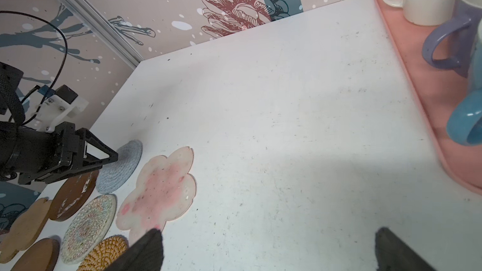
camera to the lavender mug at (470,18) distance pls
Approximately 19.8 centimetres
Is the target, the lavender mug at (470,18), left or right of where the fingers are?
Right
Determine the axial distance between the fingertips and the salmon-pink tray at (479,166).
Approximately 9.0 centimetres
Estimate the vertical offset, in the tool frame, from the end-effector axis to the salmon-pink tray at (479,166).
3.8 centimetres down
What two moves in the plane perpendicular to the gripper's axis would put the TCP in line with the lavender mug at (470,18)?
18.9 centimetres right, 7.4 centimetres up
